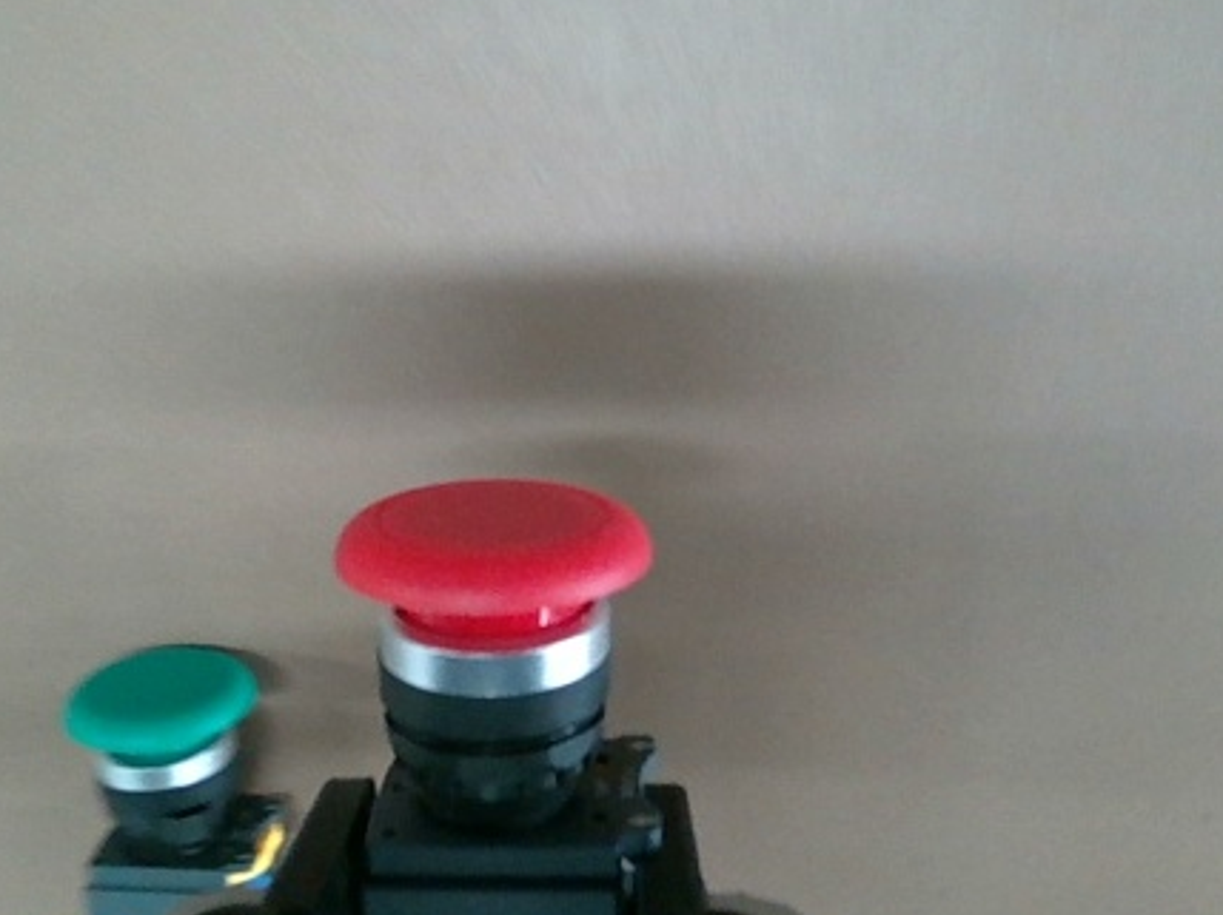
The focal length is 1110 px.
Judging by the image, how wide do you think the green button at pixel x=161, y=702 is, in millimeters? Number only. 38
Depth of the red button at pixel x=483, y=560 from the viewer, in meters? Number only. 0.13
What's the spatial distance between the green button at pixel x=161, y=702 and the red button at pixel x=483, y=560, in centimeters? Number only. 13
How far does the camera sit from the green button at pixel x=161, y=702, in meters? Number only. 0.23
